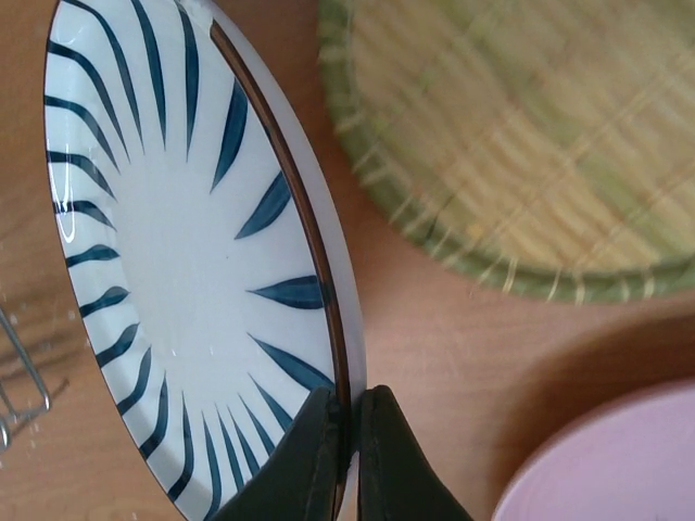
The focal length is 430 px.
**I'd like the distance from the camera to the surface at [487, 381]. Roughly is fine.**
19 cm

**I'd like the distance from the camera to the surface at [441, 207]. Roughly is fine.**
16 cm

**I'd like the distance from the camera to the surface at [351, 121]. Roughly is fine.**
15 cm

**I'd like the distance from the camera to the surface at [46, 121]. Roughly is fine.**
17 cm

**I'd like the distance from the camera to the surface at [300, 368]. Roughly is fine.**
12 cm

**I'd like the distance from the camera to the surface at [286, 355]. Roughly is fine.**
13 cm

